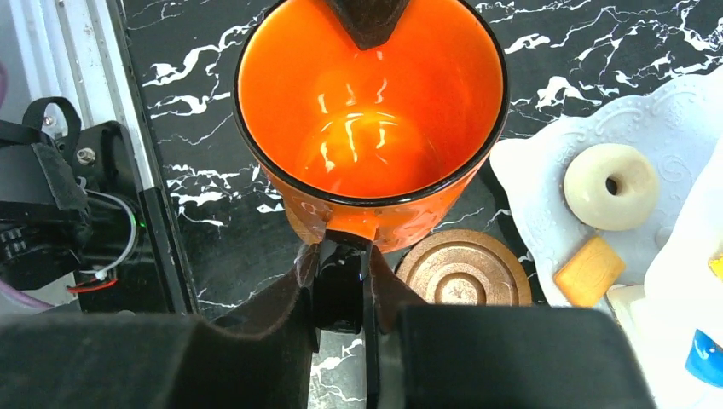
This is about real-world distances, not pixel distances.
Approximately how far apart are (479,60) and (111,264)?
30.9 centimetres

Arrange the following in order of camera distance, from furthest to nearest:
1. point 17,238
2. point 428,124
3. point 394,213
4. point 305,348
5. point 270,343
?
point 17,238 → point 428,124 → point 394,213 → point 305,348 → point 270,343

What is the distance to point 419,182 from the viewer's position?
0.547 ft

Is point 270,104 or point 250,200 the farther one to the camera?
point 250,200

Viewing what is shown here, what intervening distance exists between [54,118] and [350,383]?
0.357 m

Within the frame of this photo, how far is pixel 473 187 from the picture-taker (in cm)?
31.7

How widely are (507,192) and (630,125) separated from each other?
0.421ft

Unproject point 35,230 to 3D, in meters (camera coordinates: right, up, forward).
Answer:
(-0.180, -0.012, 0.201)

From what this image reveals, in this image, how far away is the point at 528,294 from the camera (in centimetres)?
29.0

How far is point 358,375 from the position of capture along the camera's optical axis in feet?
0.964

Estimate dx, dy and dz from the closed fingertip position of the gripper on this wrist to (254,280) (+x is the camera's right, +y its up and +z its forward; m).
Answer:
(-0.082, -0.043, 0.160)

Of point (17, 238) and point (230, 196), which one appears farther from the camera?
point (230, 196)

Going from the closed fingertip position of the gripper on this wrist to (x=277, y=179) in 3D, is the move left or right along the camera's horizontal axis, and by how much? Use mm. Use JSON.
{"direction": "left", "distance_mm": 17}

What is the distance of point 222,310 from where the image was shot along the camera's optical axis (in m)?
0.305

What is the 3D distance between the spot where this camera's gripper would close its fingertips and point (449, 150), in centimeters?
6.1

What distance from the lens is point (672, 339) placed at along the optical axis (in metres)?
0.253

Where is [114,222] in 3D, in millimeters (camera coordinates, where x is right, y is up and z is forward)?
(-195, -11, 289)

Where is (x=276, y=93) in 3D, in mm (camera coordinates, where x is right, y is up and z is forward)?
(-33, 44, 141)

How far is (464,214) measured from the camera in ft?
1.028

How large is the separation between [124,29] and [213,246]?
23.3 cm

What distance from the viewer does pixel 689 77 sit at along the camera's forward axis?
305mm

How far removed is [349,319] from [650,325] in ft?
0.835

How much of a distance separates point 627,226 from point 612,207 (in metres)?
0.019

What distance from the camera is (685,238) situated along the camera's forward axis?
16.4 centimetres

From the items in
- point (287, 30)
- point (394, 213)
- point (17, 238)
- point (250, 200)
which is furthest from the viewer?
point (250, 200)

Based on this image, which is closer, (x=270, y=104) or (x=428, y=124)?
(x=270, y=104)

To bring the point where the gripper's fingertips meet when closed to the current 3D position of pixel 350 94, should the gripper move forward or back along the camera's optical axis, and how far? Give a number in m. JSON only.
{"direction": "forward", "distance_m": 0.019}
